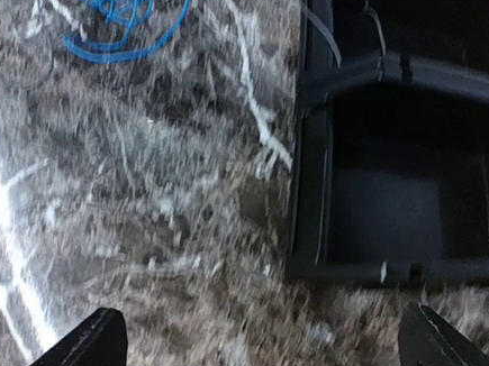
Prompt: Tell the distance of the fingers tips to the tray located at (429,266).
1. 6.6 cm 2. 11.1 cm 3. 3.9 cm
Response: 2

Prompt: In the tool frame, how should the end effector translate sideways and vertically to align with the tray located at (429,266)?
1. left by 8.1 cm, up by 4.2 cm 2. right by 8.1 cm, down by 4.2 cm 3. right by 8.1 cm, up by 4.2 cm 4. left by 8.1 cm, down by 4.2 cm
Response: 2

